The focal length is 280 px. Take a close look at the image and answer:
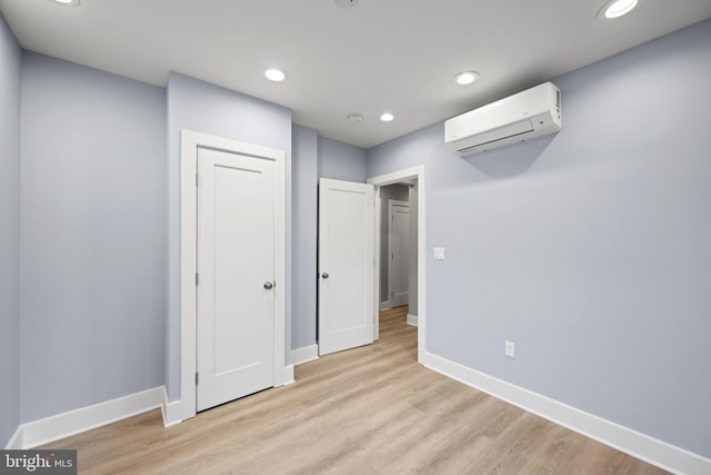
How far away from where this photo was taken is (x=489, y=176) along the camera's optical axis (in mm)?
2635

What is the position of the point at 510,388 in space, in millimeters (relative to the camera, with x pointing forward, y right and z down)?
(2424, 1338, 1304)

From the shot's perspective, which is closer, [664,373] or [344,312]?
[664,373]

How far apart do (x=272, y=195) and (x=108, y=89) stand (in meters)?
1.45

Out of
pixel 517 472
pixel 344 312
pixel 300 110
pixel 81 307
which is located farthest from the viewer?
pixel 344 312

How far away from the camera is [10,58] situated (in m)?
1.71

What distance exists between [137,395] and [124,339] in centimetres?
46

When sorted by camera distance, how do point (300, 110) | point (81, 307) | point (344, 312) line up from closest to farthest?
1. point (81, 307)
2. point (300, 110)
3. point (344, 312)

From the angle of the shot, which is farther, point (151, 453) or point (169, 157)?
point (169, 157)

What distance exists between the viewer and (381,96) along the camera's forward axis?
2.55 m

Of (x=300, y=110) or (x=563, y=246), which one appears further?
(x=300, y=110)

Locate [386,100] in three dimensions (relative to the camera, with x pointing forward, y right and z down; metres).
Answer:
(2.63, 0.29, -1.28)

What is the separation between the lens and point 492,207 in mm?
2609

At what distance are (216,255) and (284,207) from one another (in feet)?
2.46

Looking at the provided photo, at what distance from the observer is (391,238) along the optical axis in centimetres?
573

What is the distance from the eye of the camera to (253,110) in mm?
2562

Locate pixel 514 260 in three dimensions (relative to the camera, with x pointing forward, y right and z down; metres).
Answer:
(2.45, 1.39, 0.20)

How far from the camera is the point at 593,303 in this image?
201 centimetres

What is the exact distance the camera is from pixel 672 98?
1.72 meters

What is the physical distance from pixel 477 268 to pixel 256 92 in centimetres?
261

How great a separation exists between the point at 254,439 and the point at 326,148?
3022mm

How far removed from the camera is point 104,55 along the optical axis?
78.3 inches

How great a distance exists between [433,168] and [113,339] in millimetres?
3303
